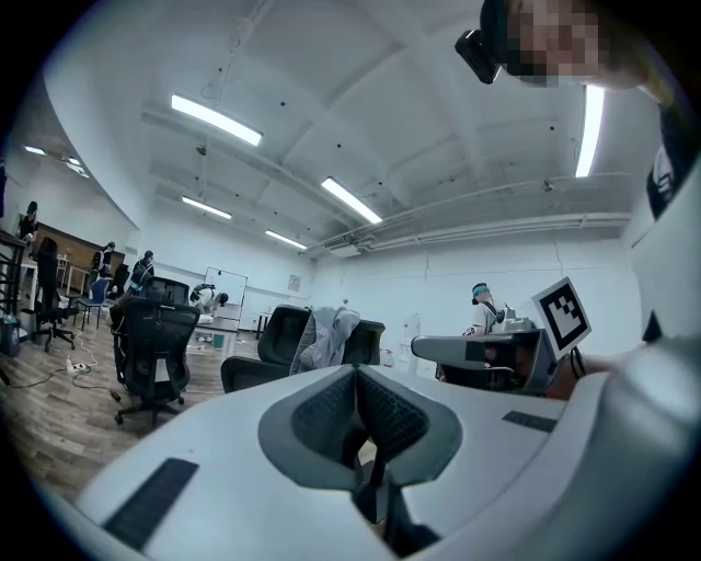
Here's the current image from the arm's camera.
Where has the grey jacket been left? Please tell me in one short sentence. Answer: The grey jacket is draped over the back of an office chair.
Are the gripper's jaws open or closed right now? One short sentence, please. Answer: The gripper looks closed, with its two jaw tips meeting.
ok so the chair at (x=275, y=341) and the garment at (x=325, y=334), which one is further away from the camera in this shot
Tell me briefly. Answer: The farther one is the chair.
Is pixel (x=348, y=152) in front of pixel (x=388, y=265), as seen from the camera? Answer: Yes
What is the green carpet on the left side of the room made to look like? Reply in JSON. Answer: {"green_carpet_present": false, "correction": "The floor on the left is brown with a wood-plank look, not green carpet."}
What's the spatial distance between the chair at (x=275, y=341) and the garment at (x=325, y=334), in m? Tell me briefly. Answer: Estimated: 0.20 m.
